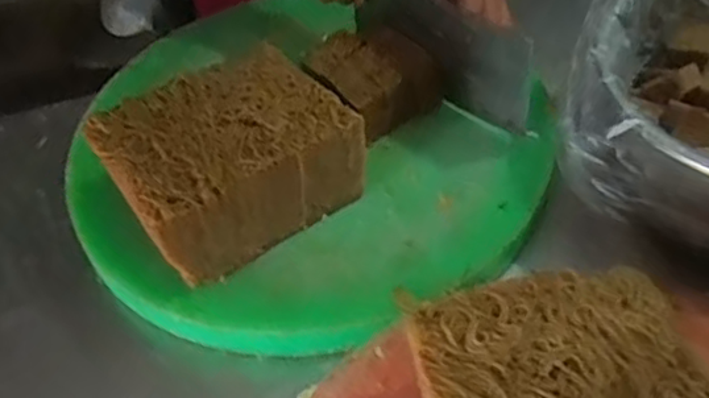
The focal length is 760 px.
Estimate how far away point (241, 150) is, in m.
0.547
